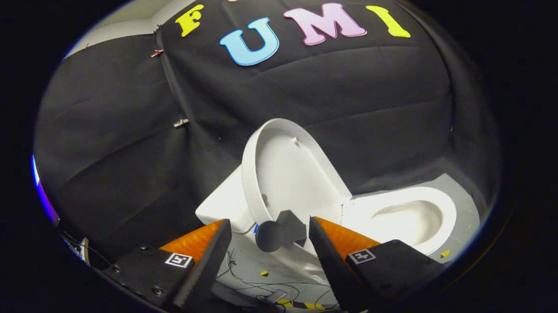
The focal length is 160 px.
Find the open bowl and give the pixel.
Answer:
(411,222)

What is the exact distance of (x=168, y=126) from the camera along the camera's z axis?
3.064 feet

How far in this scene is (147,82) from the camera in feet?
2.553

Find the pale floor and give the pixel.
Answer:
(295,270)

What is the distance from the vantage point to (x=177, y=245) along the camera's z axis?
0.275ft

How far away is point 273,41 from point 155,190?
4.167 feet

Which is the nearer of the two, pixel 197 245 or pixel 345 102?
pixel 197 245

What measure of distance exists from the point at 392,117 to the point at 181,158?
54.19 inches

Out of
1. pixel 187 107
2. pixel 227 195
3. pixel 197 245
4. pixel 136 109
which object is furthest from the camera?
pixel 187 107

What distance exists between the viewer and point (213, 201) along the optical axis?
30.3 centimetres

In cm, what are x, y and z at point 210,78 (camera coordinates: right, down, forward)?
(-43.5, -57.7, 85.2)

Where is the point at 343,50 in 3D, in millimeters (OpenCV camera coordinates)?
(332, -605, 587)

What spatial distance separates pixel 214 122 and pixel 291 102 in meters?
0.550

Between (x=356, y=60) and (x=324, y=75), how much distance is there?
8.07 inches

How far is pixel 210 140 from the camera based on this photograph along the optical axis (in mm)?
1105

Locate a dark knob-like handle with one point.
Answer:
(279, 231)

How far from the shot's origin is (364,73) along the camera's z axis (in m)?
0.624

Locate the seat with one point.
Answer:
(445, 208)

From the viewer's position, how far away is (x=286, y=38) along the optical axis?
2.046 ft

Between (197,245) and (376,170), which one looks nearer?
(197,245)

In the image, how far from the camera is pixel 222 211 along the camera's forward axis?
25.4cm
